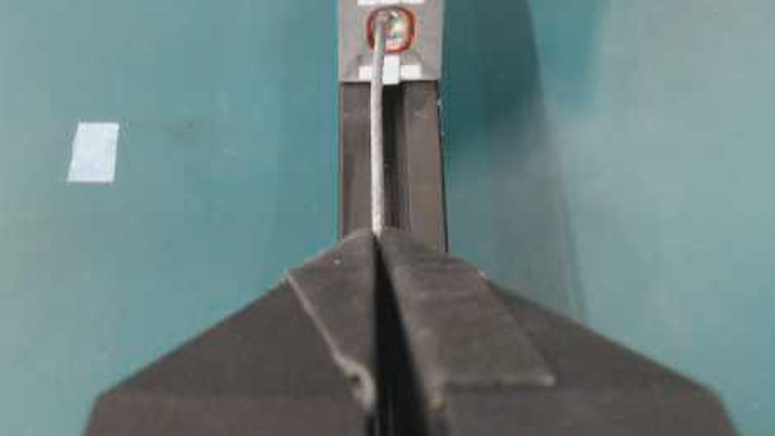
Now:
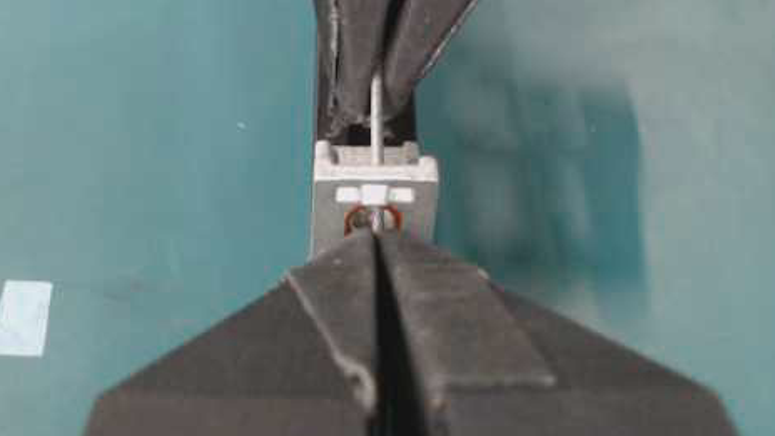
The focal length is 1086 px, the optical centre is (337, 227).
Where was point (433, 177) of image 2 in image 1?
out of view
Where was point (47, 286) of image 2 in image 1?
[114, 127]
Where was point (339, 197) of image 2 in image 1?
[361, 1]
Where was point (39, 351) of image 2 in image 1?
[110, 177]
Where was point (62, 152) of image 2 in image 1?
[122, 18]
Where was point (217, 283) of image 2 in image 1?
[262, 119]
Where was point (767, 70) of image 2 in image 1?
out of view
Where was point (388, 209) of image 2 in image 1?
[402, 10]
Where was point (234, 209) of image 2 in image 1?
[275, 59]
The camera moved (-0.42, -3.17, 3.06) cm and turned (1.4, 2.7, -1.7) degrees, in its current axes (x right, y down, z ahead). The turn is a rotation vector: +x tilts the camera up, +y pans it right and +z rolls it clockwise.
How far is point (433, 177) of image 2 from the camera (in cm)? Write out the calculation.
Match in image 1: out of view, so can't triangulate
Depth by eye ≈ 17.6 cm
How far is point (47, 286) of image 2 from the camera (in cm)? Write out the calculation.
Match in image 1: (114, 127)
Lens distortion: small
With the camera's turn undone = (114, 127) rotated by (-1.4, -2.7, 1.7) degrees = (63, 145)
Disparity in y = 145 − 286 = -141 px
Pixels from centre = 145 − 227 = -82 px
Depth = (focal length × move down − pixels from centre × move ahead) / disparity = (1086 × (-3.17) − (-82) × 3.06) / (-141) = (-3442.62 − (-250.92)) / (-141) = -3191.7 / (-141) = 22.6 cm
